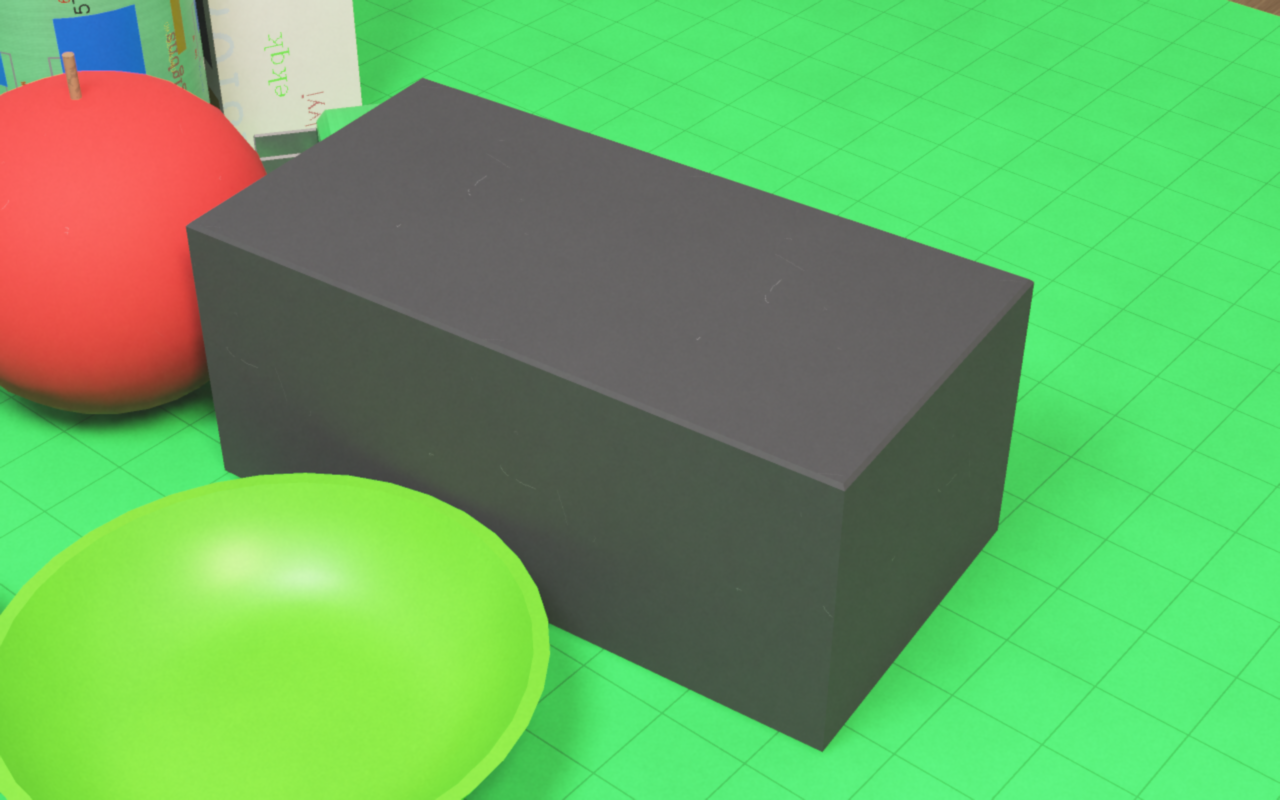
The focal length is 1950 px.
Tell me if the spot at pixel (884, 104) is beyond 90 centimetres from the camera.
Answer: no
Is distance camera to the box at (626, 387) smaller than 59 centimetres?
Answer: yes
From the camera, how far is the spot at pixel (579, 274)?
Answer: 38.0 centimetres
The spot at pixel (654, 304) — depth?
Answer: 37.2 centimetres
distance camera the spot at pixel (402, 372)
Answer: 38.0 centimetres
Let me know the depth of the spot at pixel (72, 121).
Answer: 41.4 centimetres
